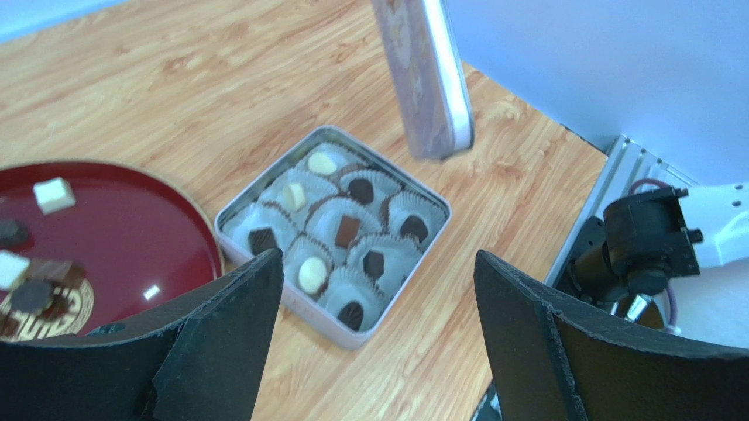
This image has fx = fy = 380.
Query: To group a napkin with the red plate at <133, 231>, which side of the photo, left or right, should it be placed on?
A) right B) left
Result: B
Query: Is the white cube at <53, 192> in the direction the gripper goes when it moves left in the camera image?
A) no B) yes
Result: B
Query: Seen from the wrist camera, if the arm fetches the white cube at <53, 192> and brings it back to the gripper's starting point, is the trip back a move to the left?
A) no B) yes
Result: A
